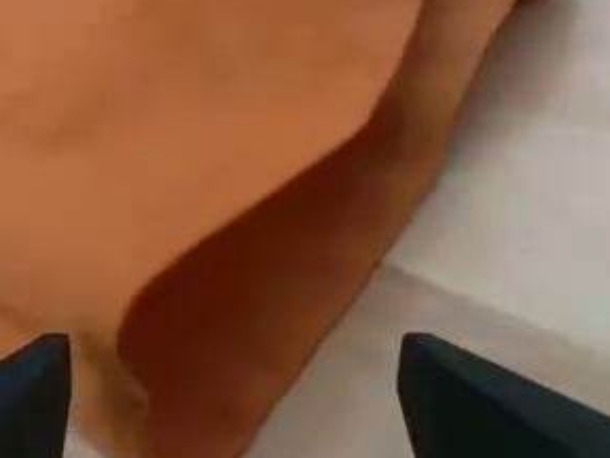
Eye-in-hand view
is the spot at <496, 196> more distant from the lens than the spot at <26, 210>
A: No
B: Yes
A
